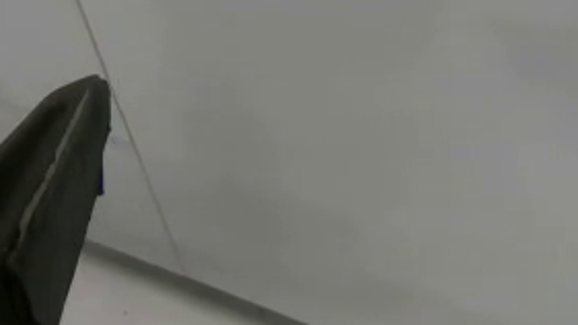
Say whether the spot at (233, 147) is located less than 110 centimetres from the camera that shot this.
Yep.
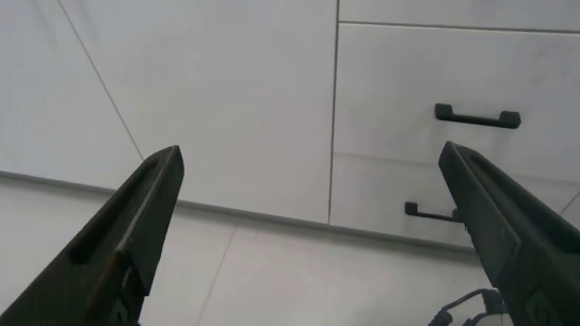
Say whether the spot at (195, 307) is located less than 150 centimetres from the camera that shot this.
Yep.
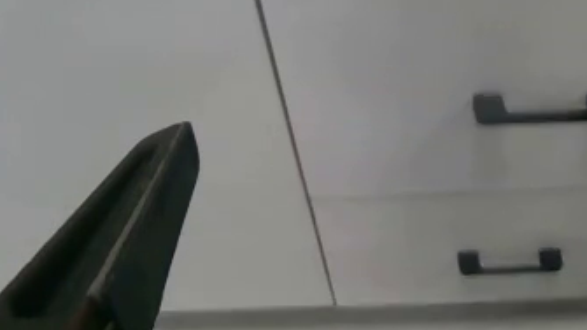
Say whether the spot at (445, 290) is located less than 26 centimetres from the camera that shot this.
Nope.
